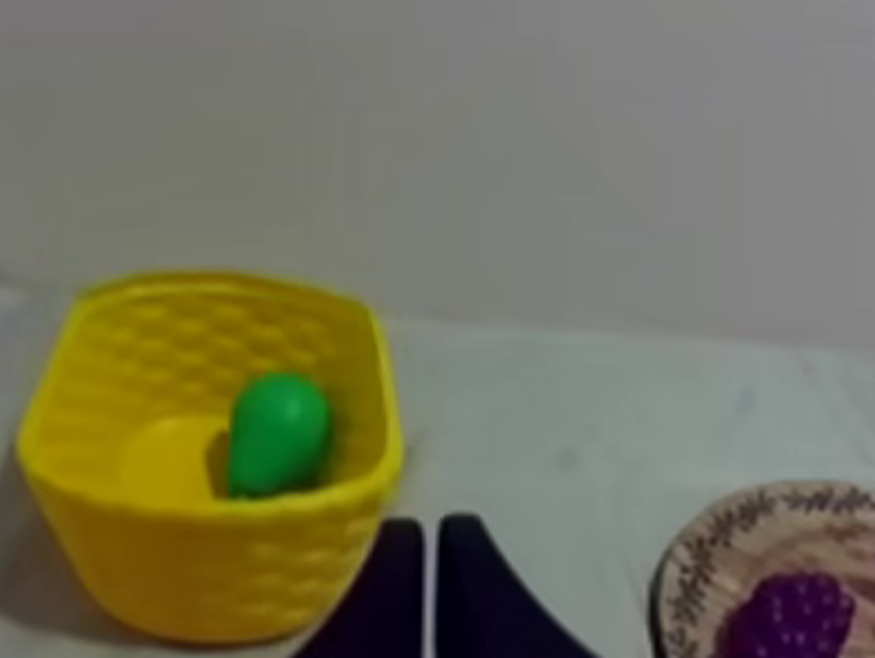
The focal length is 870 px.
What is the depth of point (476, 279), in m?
0.759
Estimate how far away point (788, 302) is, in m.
0.785
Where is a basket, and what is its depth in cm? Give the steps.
Pixel: (212, 571)
Edge pixels: (19, 459), (400, 459)
Size in the image = 400 - 19 = 381 px
Physical size ≈ 18.2 cm
Depth = focal length × physical size / size in the image = 870 × 18.2 / 381 = 41.6 cm
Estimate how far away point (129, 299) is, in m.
0.540
